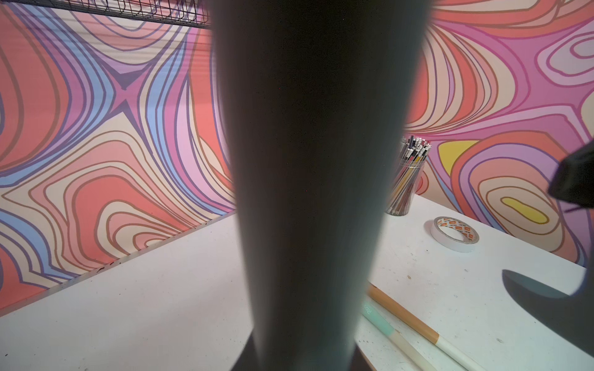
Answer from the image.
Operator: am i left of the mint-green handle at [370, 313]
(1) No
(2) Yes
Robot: 2
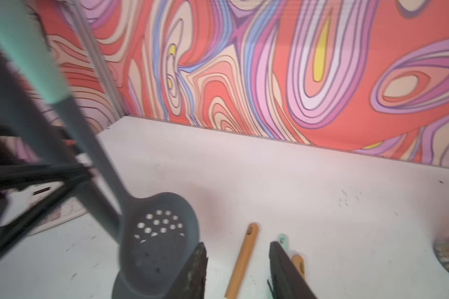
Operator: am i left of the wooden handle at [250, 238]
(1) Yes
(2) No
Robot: 1
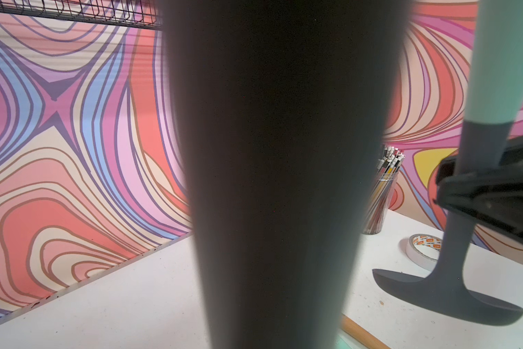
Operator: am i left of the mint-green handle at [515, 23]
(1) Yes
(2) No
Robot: 1
